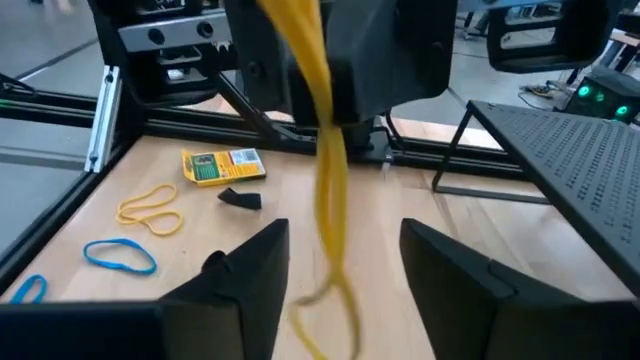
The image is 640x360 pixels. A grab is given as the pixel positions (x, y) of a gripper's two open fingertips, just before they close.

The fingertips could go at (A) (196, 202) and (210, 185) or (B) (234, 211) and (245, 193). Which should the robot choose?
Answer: B

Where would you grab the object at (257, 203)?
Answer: [[227, 213], [245, 190]]

